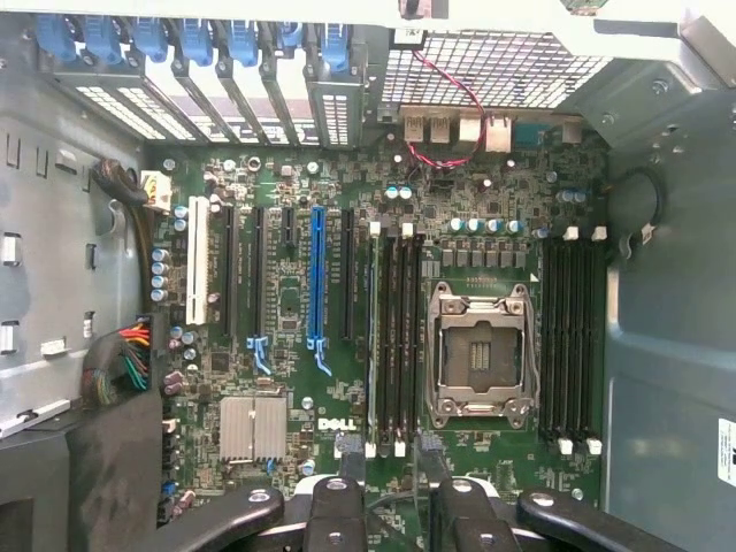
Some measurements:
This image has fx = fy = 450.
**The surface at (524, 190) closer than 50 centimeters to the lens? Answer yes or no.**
yes

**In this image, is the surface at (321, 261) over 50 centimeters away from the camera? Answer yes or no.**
no

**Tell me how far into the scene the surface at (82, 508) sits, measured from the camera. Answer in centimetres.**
20.7

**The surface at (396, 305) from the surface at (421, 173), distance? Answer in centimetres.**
9.5

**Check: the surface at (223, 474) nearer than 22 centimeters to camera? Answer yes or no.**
no

